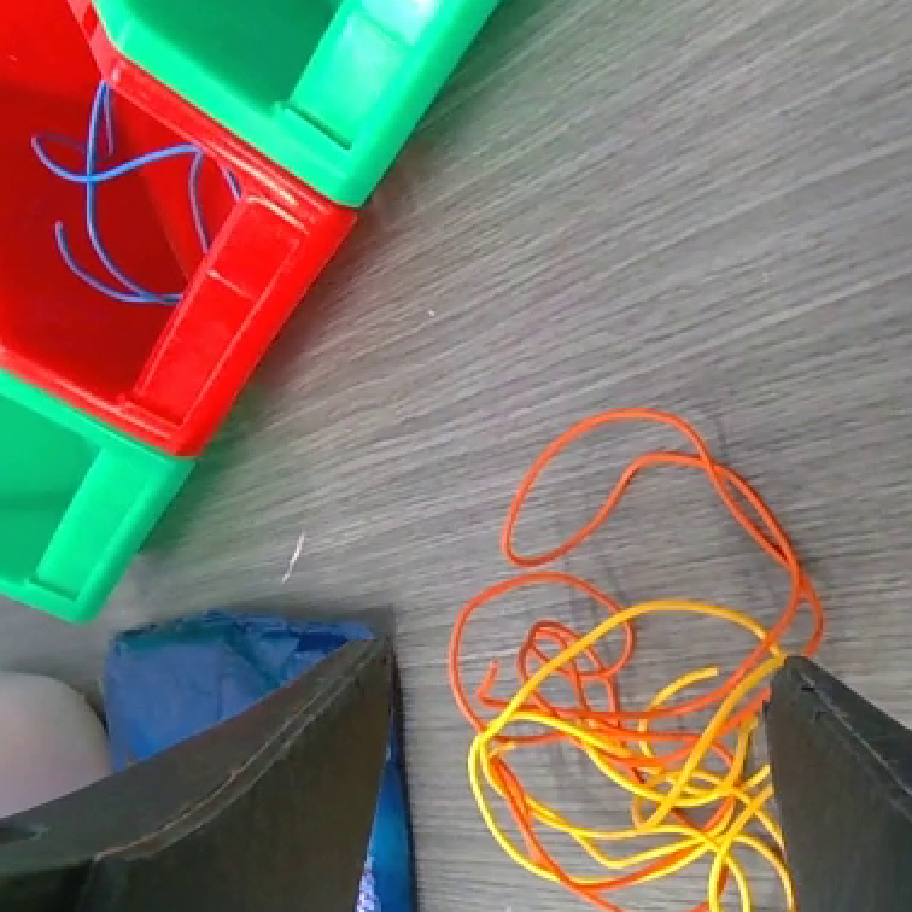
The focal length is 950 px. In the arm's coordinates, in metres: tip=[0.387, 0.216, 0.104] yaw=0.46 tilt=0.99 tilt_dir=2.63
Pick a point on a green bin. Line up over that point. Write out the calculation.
Green bin: pixel (27, 500)
Where the gripper would land: (828, 611)
Gap right in the picture ~ -0.347 m
Gap up in the picture ~ 0.014 m
Picture right, in the arm's axes = (cos(yaw), sin(yaw)) = (cos(0.46), sin(0.46)) = (0.896, 0.444)
Picture up, in the arm's axes = (-sin(yaw), cos(yaw)) = (-0.444, 0.896)
Move = gap right * picture right + gap up * picture up = -0.347 * (0.896, 0.444) + 0.014 * (-0.444, 0.896) = (-0.317, -0.142) m
New position = tip + move = (0.387, 0.216) + (-0.317, -0.142) = (0.070, 0.074) m
Distance to move = sqrt((-0.317)**2 + (-0.142)**2) = 0.347 m
Lined up before the move (within 0.02 m)? 0.347 >= 0.02, so no
